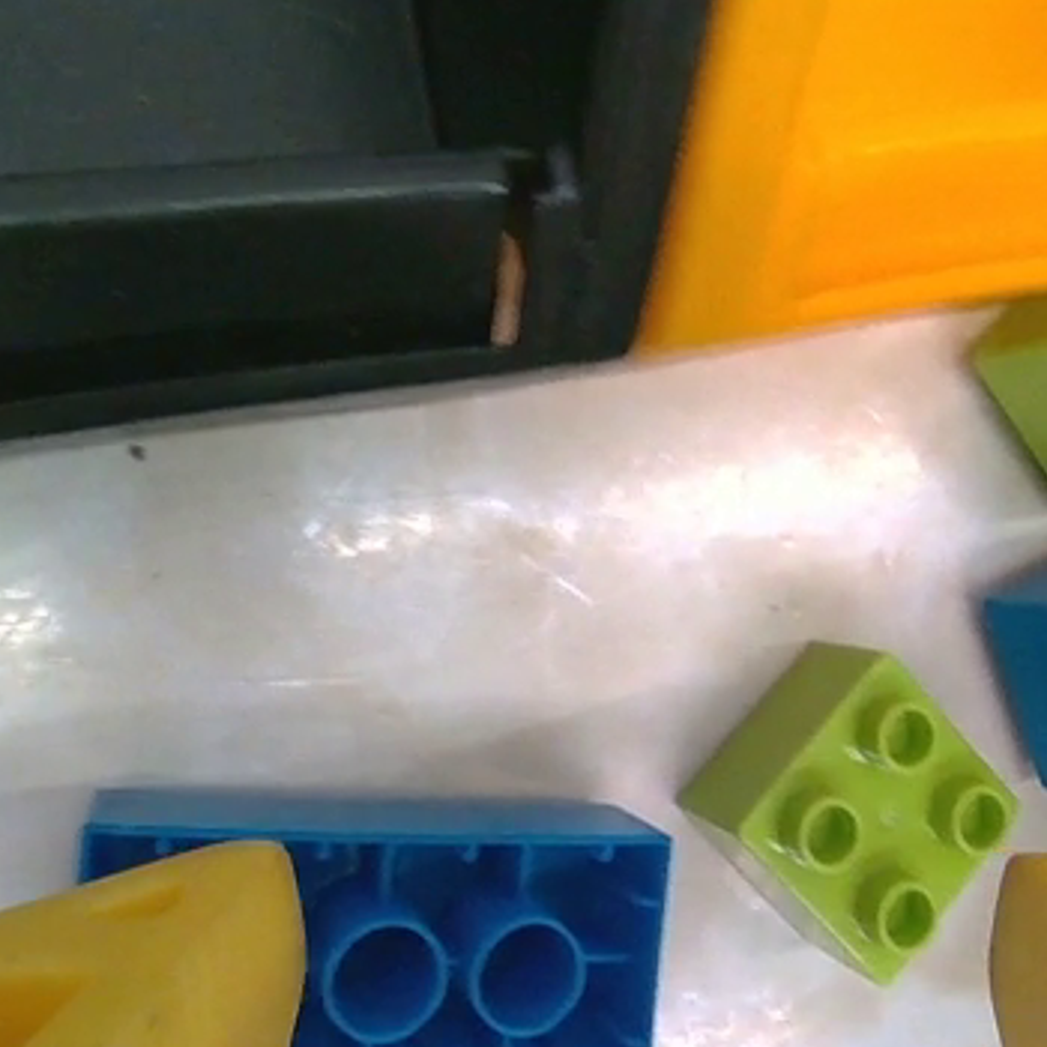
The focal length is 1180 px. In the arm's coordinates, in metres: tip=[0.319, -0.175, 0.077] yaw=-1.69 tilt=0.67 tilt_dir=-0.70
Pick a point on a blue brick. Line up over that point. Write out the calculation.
Blue brick: at (450, 979)
Going straight down, the gripper lands at: (490, 810)
Error right in the picture ~ -0.004 m
Error up in the picture ~ -0.019 m
Picture right, in the arm's axes = (cos(yaw), sin(yaw)) = (cos(-1.69), sin(-1.69)) = (-0.119, -0.993)
Picture up, in the arm's axes = (-sin(yaw), cos(yaw)) = (0.993, -0.119)
Move = error right * picture right + error up * picture up = -0.004 * (-0.119, -0.993) + (-0.019) * (0.993, -0.119) = (-0.018, 0.006) m
New position = tip + move = (0.319, -0.175) + (-0.018, 0.006) = (0.301, -0.169) m
Distance to move = sqrt((-0.018)**2 + 0.006**2) = 0.019 m
Already lined up (within 0.02 m)? 0.019 < 0.02, so yes
